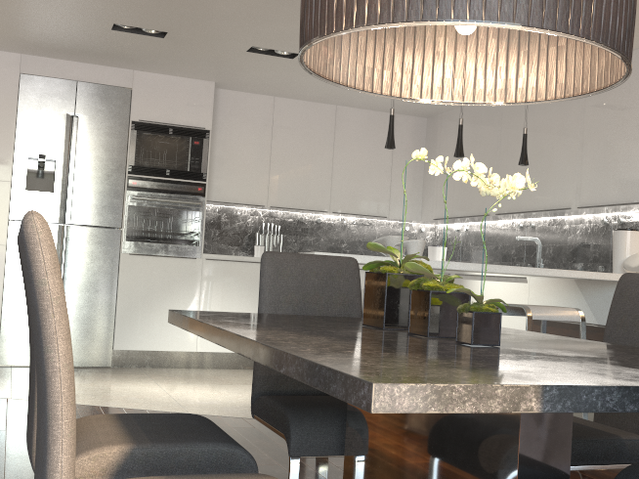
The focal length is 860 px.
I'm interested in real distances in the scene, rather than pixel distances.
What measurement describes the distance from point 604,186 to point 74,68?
4.32m

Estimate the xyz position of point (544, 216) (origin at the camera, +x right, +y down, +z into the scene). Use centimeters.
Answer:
(183, -19, 689)

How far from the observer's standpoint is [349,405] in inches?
95.5

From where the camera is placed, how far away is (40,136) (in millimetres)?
7090

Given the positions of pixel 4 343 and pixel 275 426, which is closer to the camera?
pixel 275 426

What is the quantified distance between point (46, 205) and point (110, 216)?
510mm

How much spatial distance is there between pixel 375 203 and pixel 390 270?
20.0 feet

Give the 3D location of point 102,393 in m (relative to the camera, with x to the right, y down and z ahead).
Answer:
(-1.45, 1.03, 5.84)

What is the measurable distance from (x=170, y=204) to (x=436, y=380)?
252 inches

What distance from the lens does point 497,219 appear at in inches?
297

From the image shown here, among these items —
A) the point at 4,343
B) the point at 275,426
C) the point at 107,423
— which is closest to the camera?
the point at 107,423

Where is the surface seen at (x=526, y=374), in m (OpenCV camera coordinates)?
(0.32, 0.21, 1.33)

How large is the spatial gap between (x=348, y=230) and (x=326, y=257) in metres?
5.47

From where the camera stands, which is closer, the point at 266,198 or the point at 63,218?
the point at 63,218

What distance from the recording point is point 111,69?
23.9 ft

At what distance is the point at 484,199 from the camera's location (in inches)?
289

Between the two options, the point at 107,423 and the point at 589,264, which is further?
the point at 589,264

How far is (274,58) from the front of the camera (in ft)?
21.5

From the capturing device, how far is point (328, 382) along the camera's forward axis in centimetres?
128

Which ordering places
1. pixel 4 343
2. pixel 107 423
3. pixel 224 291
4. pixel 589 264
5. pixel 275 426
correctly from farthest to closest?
pixel 224 291 → pixel 4 343 → pixel 589 264 → pixel 275 426 → pixel 107 423

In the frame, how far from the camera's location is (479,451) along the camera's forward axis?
1738mm

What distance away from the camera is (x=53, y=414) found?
4.09 feet

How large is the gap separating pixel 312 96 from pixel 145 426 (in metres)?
5.98
